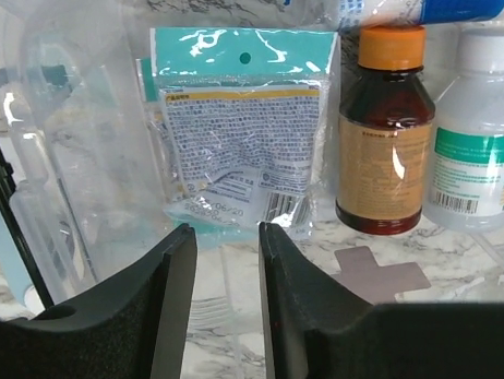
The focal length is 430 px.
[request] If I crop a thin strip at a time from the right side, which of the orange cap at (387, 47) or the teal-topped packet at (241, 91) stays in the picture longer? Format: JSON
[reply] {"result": "the teal-topped packet"}
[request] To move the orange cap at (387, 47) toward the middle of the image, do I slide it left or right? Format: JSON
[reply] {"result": "left"}
